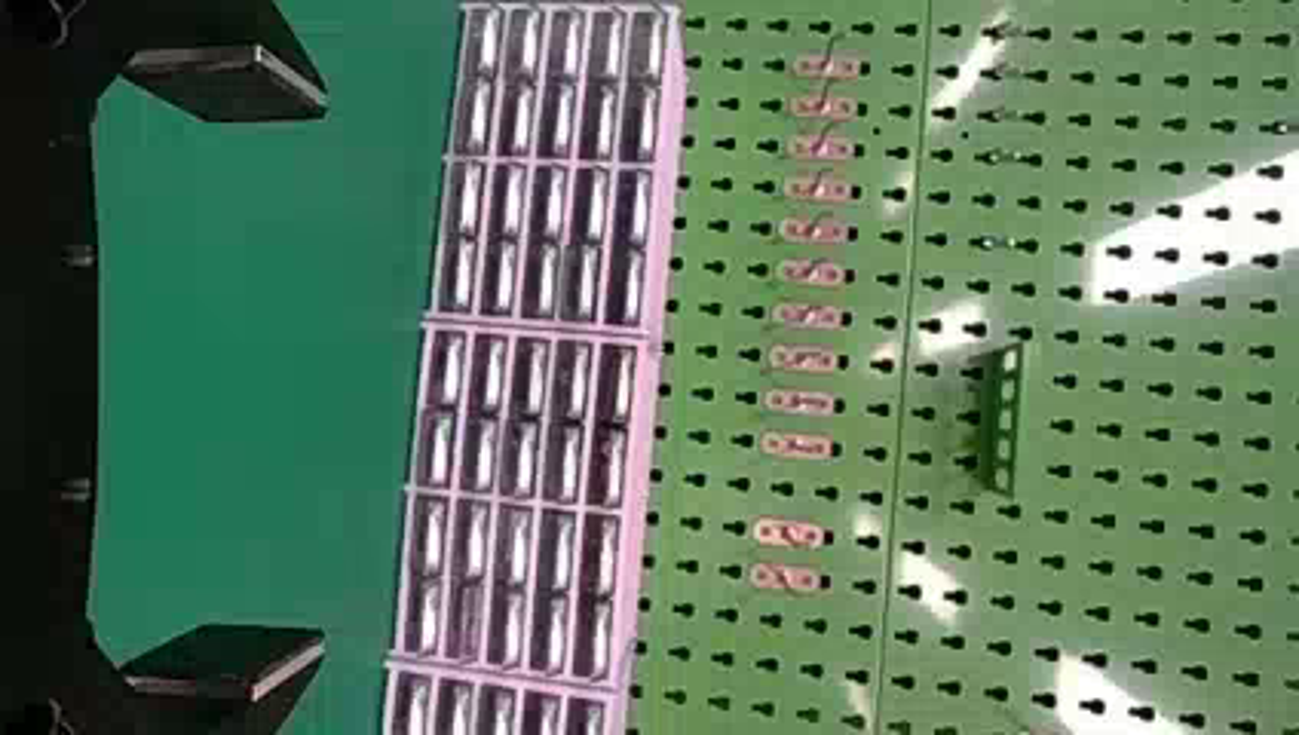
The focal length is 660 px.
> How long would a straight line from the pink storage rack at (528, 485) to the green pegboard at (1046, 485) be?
Approximately 55.6 centimeters
